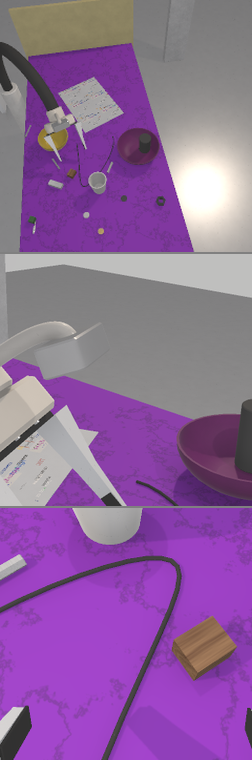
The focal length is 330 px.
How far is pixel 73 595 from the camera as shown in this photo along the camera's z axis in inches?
9.77

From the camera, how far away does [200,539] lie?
0.856ft

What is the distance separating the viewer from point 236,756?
0.199 metres

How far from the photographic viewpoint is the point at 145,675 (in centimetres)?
22.2

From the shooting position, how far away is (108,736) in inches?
8.23

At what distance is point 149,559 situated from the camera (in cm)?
25.3

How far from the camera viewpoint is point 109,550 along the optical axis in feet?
0.857
